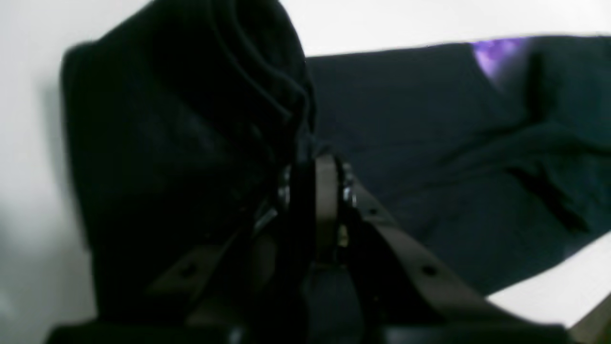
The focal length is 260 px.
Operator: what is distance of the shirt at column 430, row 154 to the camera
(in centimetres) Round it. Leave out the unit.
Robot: 20
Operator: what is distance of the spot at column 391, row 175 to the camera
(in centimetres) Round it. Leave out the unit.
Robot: 19
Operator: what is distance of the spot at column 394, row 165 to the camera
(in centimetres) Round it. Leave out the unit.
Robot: 19
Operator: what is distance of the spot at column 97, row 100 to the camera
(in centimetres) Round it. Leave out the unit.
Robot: 14
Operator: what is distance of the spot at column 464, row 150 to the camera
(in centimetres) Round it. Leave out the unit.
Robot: 20
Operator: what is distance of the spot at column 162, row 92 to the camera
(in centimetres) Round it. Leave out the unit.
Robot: 15
